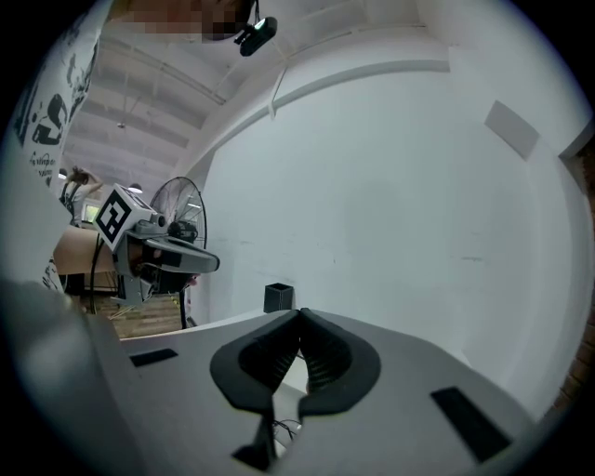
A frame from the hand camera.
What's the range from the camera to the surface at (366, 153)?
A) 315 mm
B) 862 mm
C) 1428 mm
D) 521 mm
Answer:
D
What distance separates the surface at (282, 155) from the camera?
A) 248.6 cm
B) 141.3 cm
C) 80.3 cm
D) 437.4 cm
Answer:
C
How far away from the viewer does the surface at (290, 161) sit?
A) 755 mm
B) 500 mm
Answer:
A
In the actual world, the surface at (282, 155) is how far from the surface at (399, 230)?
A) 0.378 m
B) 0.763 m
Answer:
B
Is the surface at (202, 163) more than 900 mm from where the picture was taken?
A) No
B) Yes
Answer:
B
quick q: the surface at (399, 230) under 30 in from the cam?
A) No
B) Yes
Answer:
B
